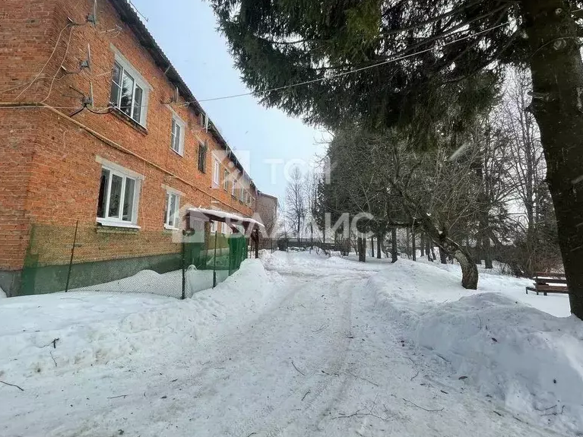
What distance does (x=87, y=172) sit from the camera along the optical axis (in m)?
6.78

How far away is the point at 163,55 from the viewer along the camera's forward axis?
9156 millimetres

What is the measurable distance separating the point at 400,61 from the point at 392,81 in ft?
1.27

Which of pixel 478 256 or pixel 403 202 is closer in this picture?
pixel 403 202

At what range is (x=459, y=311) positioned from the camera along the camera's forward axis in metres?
5.19

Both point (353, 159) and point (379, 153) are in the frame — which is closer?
point (379, 153)

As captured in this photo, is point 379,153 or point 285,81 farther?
point 379,153

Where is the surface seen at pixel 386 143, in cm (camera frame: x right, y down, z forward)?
(294, -240, 997)

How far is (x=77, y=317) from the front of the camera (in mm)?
4556

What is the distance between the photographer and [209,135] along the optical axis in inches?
608

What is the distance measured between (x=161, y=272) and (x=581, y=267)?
32.9ft

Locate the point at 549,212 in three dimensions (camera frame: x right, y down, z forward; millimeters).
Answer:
(8877, -288, 11525)

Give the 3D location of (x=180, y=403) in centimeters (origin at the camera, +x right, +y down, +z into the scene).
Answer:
(-105, 171, 310)

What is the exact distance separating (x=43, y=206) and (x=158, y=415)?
4.80m

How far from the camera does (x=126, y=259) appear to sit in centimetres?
836

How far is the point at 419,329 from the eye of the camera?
5435 millimetres

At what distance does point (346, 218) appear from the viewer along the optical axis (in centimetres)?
2467

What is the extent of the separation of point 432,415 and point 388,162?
9.06 metres

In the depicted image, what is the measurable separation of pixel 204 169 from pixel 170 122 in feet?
14.6

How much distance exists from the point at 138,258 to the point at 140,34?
20.7 ft

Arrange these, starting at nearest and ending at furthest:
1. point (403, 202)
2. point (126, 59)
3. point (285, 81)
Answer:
point (285, 81), point (126, 59), point (403, 202)

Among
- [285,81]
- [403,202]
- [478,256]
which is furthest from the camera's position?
[478,256]

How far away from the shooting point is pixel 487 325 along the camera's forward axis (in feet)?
14.3
